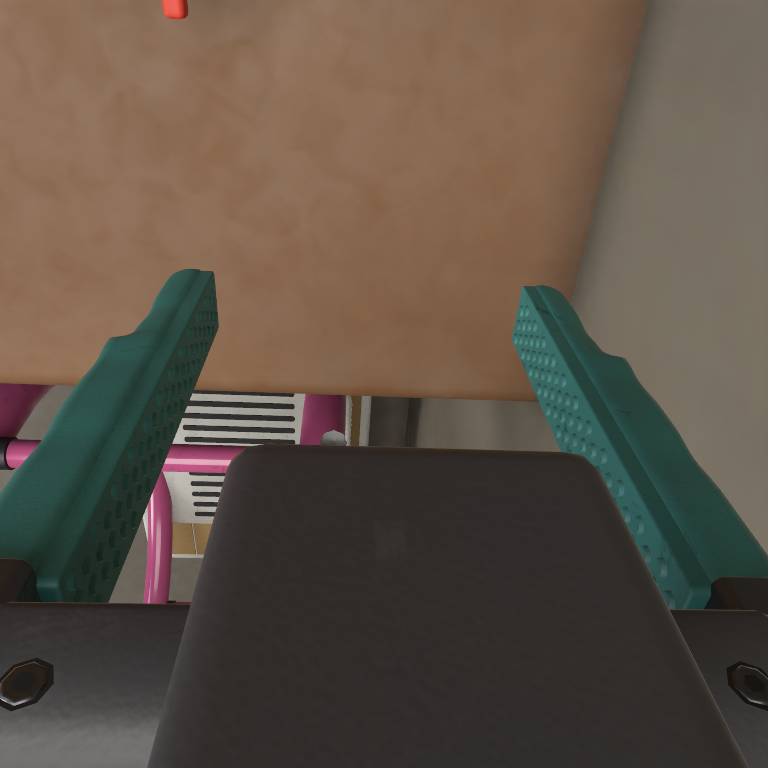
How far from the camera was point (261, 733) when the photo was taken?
0.102 feet

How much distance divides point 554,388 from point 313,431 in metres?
0.511

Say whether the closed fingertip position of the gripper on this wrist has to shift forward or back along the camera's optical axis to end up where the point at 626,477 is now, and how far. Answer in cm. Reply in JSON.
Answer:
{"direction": "back", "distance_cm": 6.6}

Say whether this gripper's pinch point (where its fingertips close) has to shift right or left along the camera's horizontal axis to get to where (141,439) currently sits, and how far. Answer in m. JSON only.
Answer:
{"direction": "left", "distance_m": 0.038}

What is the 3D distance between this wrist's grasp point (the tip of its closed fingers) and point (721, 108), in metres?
0.208

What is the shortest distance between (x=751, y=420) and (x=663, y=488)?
0.176 metres

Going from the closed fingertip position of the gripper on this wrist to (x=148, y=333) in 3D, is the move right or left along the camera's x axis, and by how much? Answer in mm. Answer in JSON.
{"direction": "left", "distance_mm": 45}

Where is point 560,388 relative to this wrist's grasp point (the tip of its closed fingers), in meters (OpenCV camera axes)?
(0.042, 0.022, -0.034)

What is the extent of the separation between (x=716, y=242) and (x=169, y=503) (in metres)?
1.168

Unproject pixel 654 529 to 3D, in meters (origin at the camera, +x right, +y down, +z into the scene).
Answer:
(0.040, 0.022, 0.092)

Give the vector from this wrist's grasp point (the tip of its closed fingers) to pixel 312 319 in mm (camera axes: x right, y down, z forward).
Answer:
(-47, -25, 274)

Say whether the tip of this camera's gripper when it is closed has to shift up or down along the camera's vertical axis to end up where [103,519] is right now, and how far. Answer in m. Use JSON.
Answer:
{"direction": "down", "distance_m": 0.041}

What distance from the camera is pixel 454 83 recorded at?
1.180 feet

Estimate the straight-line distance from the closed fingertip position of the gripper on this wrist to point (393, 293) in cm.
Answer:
26.9

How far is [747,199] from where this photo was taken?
0.820ft

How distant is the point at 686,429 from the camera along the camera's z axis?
0.944 feet

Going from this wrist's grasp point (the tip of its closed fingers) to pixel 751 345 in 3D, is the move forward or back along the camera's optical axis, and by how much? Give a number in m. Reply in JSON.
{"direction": "forward", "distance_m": 0.077}

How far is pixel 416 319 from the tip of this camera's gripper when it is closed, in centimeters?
27.9

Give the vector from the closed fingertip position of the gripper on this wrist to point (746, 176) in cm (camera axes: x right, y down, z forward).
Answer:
(15.2, -6.3, 8.4)

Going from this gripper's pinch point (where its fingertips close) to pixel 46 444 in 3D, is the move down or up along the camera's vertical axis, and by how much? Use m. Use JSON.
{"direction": "down", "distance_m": 0.031}
